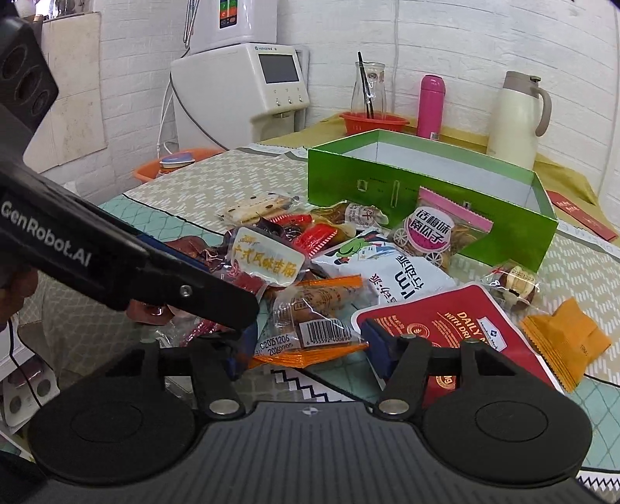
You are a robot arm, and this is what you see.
Question: How far does the point at [344, 134] lie from the point of view of this shot? Measure in millimetres. A rough figure will do. Format: JSON
Answer: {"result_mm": 744}

Question: Quick one: depth of the point at [485, 220]? Measure in millimetres. A rough figure will do. Format: JSON
Answer: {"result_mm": 212}

Question: I'm trying to figure out if the point at [498, 296] or the point at [164, 226] is closer to the camera. Which? Format: JSON
Answer: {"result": "point at [498, 296]"}

Question: From the camera's point of view, which is nearer: the point at [331, 64] or the point at [448, 65]? Format: JSON
Answer: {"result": "point at [448, 65]"}

Question: How far is the point at [164, 226] to the point at [498, 296]? Measure in millimetres. A rough figure will do. Format: JSON
Answer: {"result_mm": 351}

